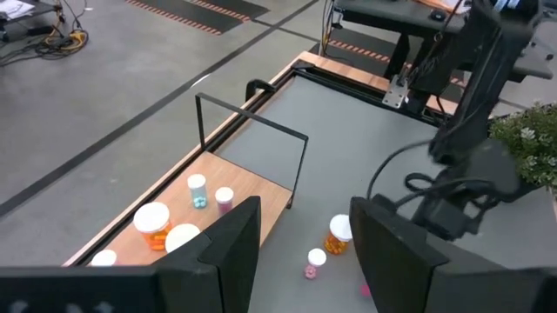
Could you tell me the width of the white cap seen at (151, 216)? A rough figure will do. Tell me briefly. To grasp the white cap seen at (151, 216), the gripper must open about 4cm.
